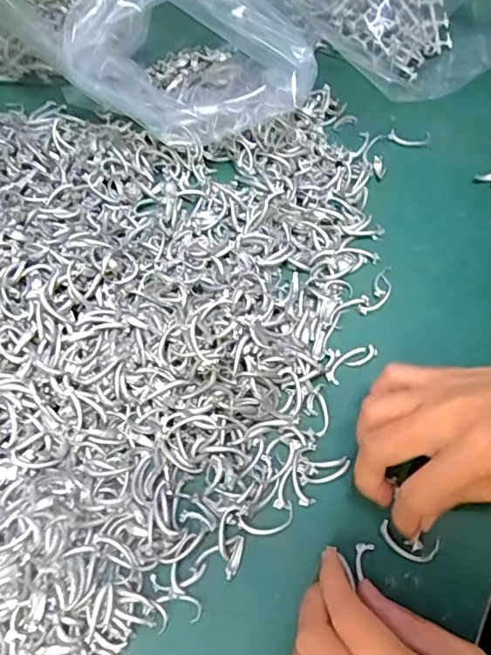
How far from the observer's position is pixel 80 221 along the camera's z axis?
1.214ft

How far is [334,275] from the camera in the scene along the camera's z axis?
13.93 inches

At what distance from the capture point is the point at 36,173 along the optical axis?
38.3cm

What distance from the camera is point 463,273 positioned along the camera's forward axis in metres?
0.356

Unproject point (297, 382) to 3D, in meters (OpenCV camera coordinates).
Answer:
(0.031, 0.033, 0.319)

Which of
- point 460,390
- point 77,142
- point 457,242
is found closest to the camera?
point 460,390

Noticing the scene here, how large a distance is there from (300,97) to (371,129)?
0.071m

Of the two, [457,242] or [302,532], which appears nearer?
[302,532]

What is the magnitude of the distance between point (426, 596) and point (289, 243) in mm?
225

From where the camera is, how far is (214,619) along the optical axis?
0.276 metres

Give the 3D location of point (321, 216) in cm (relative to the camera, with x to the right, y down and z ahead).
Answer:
(5.3, -7.7, 37.0)

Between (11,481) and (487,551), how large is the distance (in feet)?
0.840

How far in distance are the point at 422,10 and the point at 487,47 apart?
65mm

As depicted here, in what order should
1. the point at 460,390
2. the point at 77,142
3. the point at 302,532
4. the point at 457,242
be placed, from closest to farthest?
the point at 460,390 < the point at 302,532 < the point at 457,242 < the point at 77,142

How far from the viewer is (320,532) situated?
0.289 metres

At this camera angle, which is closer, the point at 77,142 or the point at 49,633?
the point at 49,633

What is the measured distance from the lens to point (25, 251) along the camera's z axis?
0.329m

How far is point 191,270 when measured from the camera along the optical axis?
35.9cm

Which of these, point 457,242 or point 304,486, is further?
point 457,242

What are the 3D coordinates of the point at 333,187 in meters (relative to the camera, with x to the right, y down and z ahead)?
(0.063, -0.100, 0.381)

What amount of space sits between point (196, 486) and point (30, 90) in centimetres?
36.3

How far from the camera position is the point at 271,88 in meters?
0.376

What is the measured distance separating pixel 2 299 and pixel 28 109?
0.210 metres
